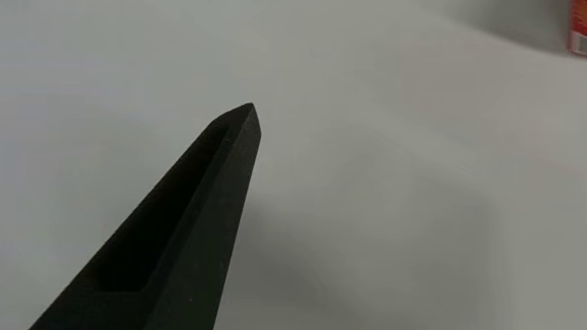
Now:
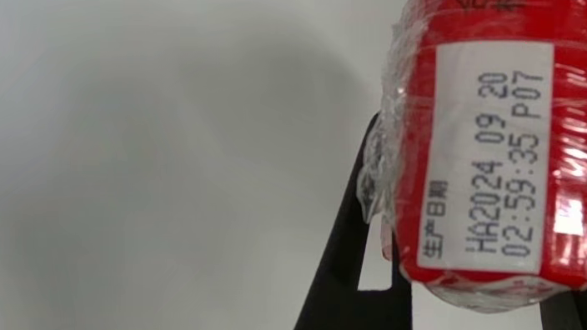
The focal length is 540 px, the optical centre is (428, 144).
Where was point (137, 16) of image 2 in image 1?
out of view
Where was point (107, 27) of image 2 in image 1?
out of view
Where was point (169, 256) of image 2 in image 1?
out of view
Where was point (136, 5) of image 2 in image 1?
out of view
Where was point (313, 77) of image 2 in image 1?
out of view
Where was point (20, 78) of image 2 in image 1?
out of view
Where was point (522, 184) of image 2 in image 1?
out of view
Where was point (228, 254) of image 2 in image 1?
out of view
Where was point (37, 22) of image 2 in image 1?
out of view
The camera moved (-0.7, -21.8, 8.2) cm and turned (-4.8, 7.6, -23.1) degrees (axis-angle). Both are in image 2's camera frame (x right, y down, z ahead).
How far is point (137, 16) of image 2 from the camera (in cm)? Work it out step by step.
Match in image 1: out of view, so can't triangulate
Depth ≈ 26.2 cm
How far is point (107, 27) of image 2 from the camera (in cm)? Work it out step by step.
Match in image 1: out of view, so can't triangulate
Depth ≈ 25.9 cm
